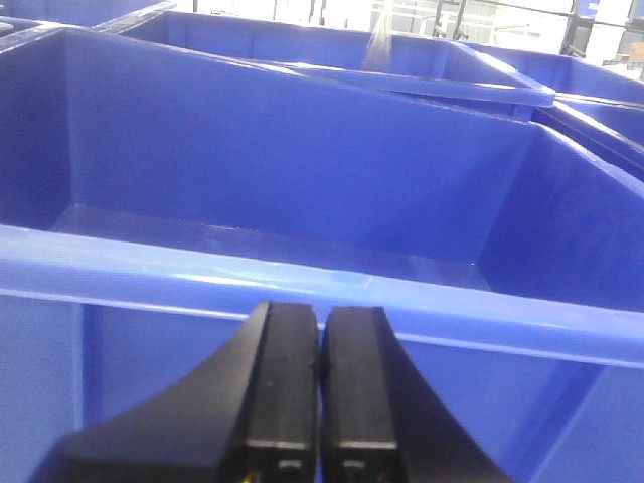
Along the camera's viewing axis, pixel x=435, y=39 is 863 millimetres out.
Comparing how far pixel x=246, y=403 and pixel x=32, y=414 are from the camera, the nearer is pixel x=246, y=403.
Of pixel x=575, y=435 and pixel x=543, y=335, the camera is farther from pixel x=575, y=435.
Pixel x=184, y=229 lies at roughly 489 millimetres from the camera.
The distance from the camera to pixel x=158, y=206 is 494 millimetres.
